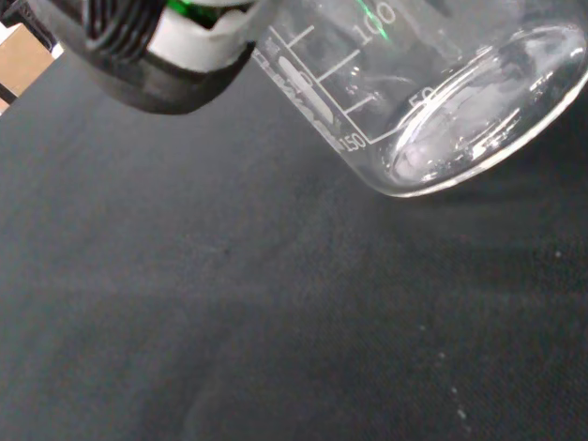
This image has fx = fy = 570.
What depth would a depth sensor at the camera report for point <275, 98>, in meters? Reply in plain English. The range from the camera to point <275, 98> is 0.246 m.
What's the z-distance of point <38, 311> from the camera, in meters? Reply in plain English. Along the camera's viewing axis, point <38, 311> is 0.227 m out.
does point <281, 401> sit further than 0.27 m away from the lens
(yes/no) No
From the camera, how far is point <324, 373>, in meters? Reply in plain English. Point <324, 373> has a depth from the camera of 0.129 m.
Under 0.06 m from the camera, point <501, 268>? (yes/no) No
Point <437, 328> — depth, in meters? Reply in plain English. Measured from the camera, point <437, 328> is 0.121 m away.
Range to point <486, 219>, in meters? Reply in plain English. The camera is separated from point <486, 219> by 0.135 m.
Determine the distance from point <501, 268> to point <437, 328>. Use meters. Reply in plain English. The straight-line distance between point <501, 268> and point <437, 328> is 0.019 m.
